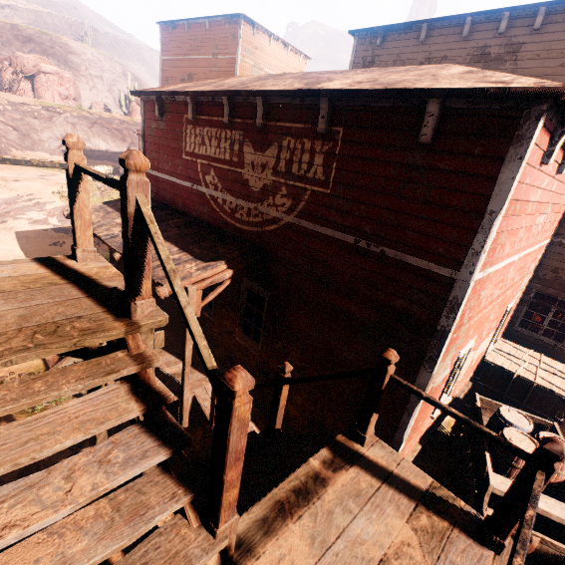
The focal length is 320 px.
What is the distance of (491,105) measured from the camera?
379 cm

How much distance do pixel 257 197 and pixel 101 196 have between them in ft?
57.3

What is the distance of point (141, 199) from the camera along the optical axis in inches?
83.3

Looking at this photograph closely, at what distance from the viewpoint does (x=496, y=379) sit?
29.3ft

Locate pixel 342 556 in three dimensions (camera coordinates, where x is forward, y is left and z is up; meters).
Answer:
(2.41, -0.47, -2.14)

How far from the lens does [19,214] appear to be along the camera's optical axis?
17.8 m

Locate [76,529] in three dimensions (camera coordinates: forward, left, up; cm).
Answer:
(175, 118, -141)

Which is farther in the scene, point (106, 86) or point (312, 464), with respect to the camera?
point (106, 86)

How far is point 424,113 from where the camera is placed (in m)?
4.33

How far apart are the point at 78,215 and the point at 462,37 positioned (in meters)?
13.5

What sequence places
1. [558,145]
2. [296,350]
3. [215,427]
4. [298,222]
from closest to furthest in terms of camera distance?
1. [215,427]
2. [558,145]
3. [298,222]
4. [296,350]

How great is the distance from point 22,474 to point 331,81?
9143 mm

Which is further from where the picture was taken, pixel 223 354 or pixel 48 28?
pixel 48 28

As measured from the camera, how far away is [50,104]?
124 feet

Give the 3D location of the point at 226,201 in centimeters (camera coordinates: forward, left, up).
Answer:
(762, 132, 190)

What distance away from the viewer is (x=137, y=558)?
6.05 feet

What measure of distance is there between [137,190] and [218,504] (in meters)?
2.07

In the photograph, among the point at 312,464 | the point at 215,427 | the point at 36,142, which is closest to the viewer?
the point at 215,427

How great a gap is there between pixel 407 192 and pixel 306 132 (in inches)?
86.8

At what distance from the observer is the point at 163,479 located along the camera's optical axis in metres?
2.10

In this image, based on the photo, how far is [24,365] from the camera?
839 centimetres

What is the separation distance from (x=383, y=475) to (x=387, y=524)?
484 millimetres

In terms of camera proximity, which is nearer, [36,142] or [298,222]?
[298,222]
